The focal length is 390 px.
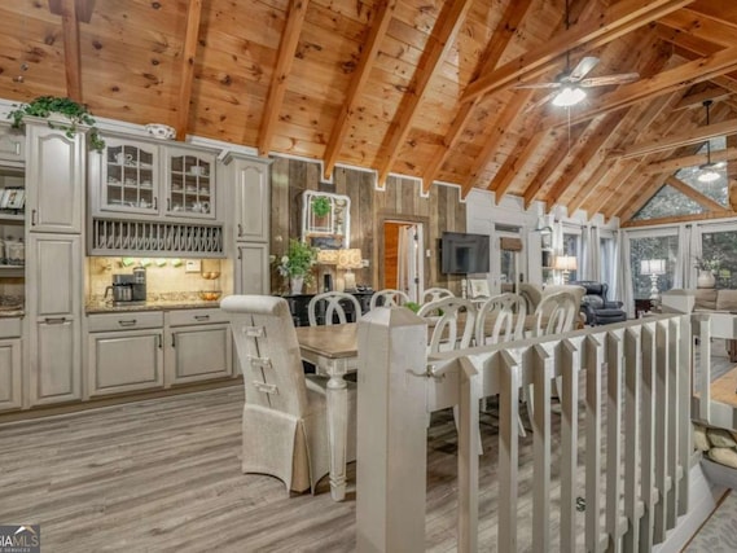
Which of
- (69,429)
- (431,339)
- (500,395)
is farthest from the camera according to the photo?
(69,429)

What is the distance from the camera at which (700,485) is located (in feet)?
6.58

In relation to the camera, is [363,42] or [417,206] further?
[417,206]

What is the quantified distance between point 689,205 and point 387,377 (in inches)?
445

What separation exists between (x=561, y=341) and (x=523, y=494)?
1316 millimetres

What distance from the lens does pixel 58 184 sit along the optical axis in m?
3.34

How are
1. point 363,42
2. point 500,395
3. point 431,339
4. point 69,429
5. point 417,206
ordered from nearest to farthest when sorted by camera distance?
1. point 500,395
2. point 431,339
3. point 69,429
4. point 363,42
5. point 417,206

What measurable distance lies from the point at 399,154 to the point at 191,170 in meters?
3.04

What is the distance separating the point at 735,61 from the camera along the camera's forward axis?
459 cm

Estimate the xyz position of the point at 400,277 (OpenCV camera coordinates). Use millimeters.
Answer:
(577, 23, 6988)

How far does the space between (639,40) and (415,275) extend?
5066 mm

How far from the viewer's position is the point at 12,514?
1.90m

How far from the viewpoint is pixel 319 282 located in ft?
17.7

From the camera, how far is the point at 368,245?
588 cm

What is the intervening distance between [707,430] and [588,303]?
6020mm

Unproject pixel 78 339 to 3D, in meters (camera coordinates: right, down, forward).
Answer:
(-2.47, 0.54, 3.38)

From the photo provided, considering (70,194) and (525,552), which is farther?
(70,194)

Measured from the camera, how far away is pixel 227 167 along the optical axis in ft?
14.0

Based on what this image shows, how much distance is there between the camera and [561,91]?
417 centimetres

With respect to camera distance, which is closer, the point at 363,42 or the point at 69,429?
the point at 69,429

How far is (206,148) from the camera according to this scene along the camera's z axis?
4.17 meters

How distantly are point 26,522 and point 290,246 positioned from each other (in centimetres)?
362

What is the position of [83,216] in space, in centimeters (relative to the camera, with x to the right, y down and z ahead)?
(-248, -52, 345)
